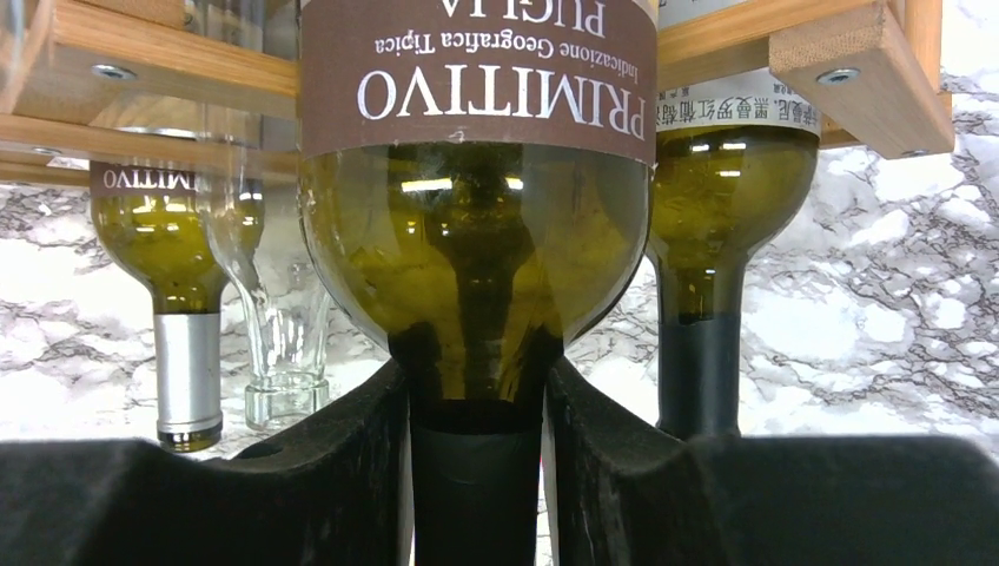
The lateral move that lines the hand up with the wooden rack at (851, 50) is 0.073 m right.
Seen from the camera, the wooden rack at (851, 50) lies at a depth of 0.097 m.
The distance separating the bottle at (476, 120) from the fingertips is 0.076 m.
